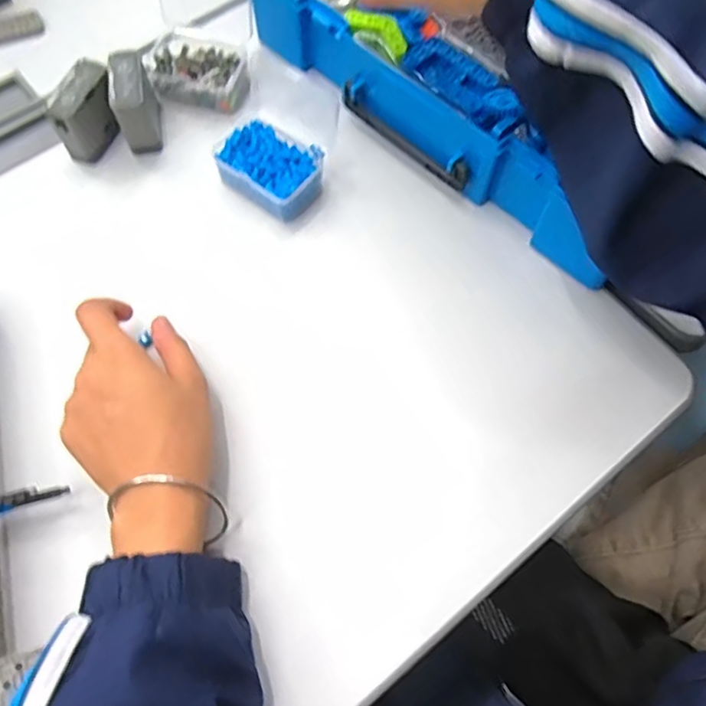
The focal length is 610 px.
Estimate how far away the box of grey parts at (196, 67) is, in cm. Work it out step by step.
Endpoints: (142, 59), (249, 83)
Physical size ≈ 8.9 cm
Apparent size = √((249 - 142)² + (83 - 59)²) = 110 px
Distance from the camera = focal length × physical size / apparent size = 610 × 8.9 / 110 = 49.4 cm
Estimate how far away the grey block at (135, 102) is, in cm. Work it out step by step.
Endpoints: (115, 52), (153, 152)
Physical size ≈ 8.2 cm
Apparent size = √((153 - 115)² + (152 - 52)²) = 107 px
Distance from the camera = focal length × physical size / apparent size = 610 × 8.2 / 107 = 46.7 cm
